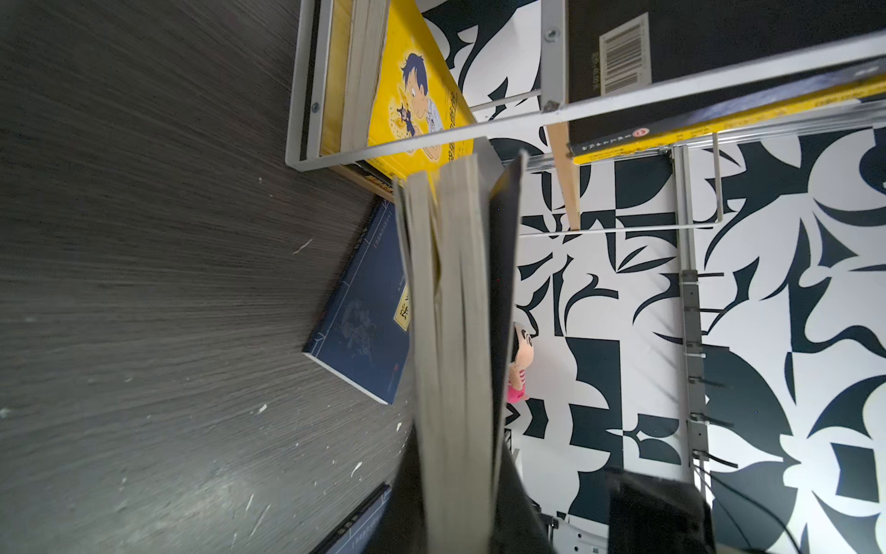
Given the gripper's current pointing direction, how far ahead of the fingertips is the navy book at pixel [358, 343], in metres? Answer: ~0.178 m.
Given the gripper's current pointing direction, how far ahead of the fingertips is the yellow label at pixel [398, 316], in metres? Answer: ~0.241 m.
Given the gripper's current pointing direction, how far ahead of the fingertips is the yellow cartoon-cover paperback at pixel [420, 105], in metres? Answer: ~0.263 m.
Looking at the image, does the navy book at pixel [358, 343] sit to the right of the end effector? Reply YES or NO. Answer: NO.
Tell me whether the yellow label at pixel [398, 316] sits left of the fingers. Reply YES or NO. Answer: YES.
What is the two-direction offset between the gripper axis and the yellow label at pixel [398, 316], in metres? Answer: Left by 0.063 m, then down by 0.127 m.
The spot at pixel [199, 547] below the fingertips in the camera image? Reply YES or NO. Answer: YES.
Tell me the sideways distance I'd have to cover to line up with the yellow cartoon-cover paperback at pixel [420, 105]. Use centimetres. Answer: Left by 3.0 cm.
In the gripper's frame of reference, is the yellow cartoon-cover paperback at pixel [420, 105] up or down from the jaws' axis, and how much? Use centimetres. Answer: Up by 8.3 cm.
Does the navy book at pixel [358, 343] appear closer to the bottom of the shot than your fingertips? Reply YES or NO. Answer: NO.
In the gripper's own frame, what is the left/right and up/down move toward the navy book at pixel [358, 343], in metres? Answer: Left by 0.092 m, then down by 0.112 m.
